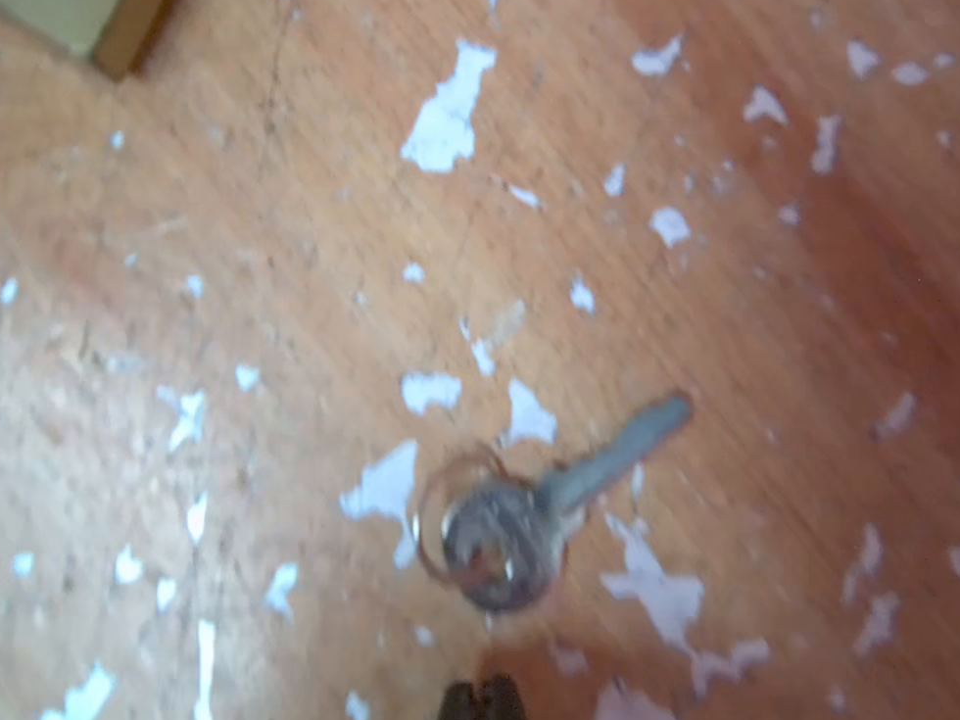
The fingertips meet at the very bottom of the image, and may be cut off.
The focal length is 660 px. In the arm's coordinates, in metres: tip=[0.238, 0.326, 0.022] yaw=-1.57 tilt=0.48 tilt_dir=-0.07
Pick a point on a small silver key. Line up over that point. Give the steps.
Small silver key: pixel (512, 527)
Spot straight below the gripper: (469, 686)
Error right in the image ≈ 0.007 m
Error up in the image ≈ 0.023 m
Image right, in the arm's axes = (cos(yaw), sin(yaw)) = (cos(-1.57), sin(-1.57)) = (0.001, -1.000)
Image up, in the arm's axes = (-sin(yaw), cos(yaw)) = (1.000, 0.001)
Move = error right · image right + error up · image up = 0.007 · (0.001, -1.000) + 0.023 · (1.000, 0.001) = (0.023, -0.007) m
Target = tip + move = (0.238, 0.326) + (0.023, -0.007) = (0.261, 0.319) m
Distance to move = √(0.023² + (-0.007)²) = 0.024 m
Lined up already (within 0.02 m)? 0.024 ≥ 0.02, so no
